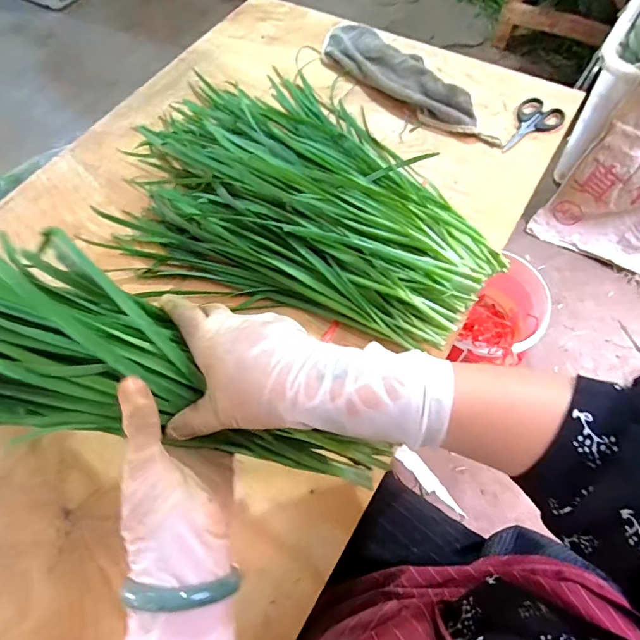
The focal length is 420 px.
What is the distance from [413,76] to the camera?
61.8cm

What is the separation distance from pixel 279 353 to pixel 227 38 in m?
0.716

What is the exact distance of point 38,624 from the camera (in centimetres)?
35.0

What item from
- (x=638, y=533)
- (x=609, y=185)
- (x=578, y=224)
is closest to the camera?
(x=638, y=533)

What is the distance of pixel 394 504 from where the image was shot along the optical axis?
0.419 meters

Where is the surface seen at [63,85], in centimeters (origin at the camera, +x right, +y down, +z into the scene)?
(-105.8, -96.7, 171.5)

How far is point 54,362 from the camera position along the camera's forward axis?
269 mm

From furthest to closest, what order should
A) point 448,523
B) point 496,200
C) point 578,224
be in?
point 578,224, point 496,200, point 448,523

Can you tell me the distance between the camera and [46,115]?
5.736ft

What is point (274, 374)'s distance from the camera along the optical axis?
0.771ft

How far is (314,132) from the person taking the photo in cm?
57.8

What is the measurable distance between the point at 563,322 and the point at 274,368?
102.1 cm

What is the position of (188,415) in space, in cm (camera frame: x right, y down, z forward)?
(-8.6, 6.2, 27.0)

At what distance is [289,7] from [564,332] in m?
0.934

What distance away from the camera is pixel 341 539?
1.210 feet

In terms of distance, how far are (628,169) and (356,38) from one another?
0.721 metres

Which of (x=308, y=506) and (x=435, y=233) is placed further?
(x=435, y=233)

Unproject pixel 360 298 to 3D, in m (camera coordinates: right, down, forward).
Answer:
(0.042, -0.022, 0.431)

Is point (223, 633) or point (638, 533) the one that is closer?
point (638, 533)

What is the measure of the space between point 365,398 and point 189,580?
0.475 feet

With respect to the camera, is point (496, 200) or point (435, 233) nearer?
point (435, 233)

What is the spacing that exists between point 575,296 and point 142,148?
1.053 meters

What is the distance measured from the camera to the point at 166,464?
0.820ft
